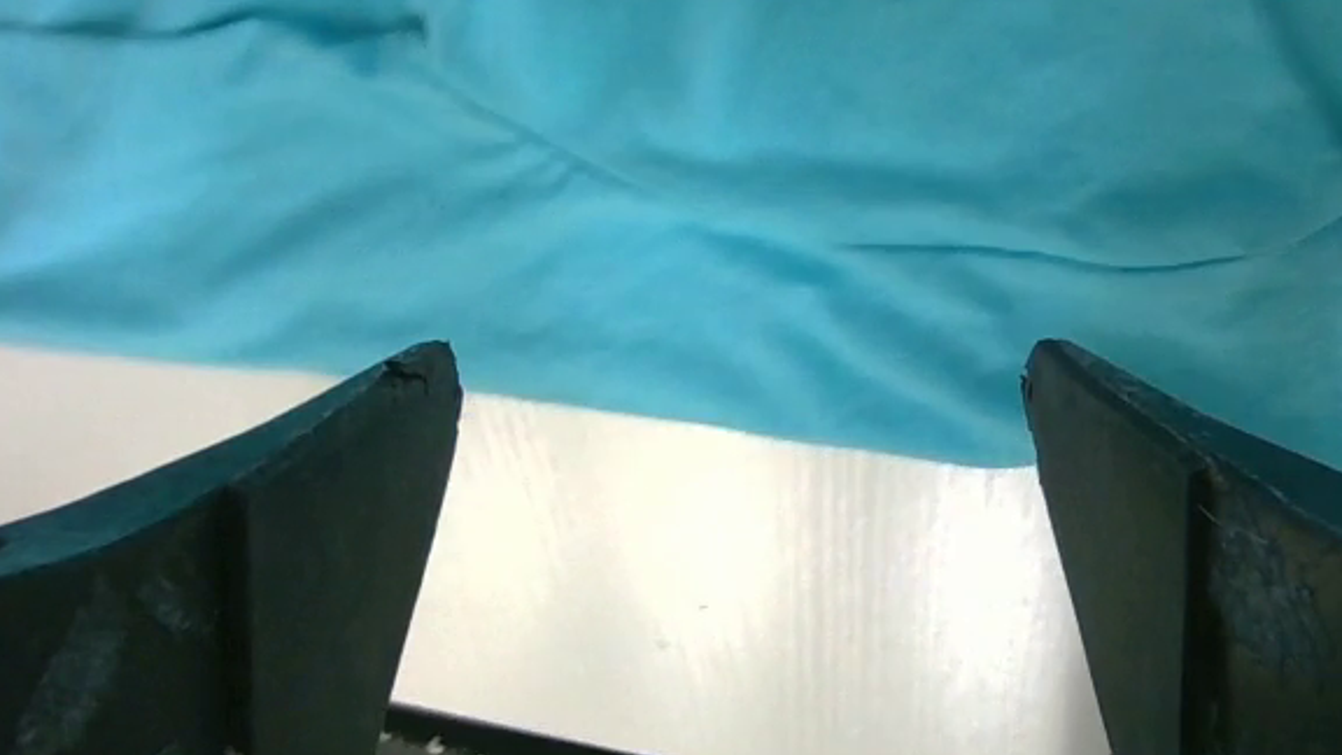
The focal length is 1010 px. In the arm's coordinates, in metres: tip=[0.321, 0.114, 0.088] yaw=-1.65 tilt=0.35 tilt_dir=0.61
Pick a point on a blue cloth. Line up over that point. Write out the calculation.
Blue cloth: at (739, 40)
Where the gripper would land: (834, 98)
Offset right in the picture: about -0.021 m
Offset up in the picture: about 0.011 m
Picture right, in the arm's axes = (cos(yaw), sin(yaw)) = (cos(-1.65), sin(-1.65)) = (-0.079, -0.997)
Picture up, in the arm's axes = (-sin(yaw), cos(yaw)) = (0.997, -0.079)
Move = offset right * picture right + offset up * picture up = -0.021 * (-0.079, -0.997) + 0.011 * (0.997, -0.079) = (0.013, 0.020) m
Target = tip + move = (0.321, 0.114) + (0.013, 0.020) = (0.334, 0.134) m
Length of the move = sqrt(0.013^2 + 0.020^2) = 0.024 m
Lined up already (within 0.02 m)? 0.024 >= 0.02, so no
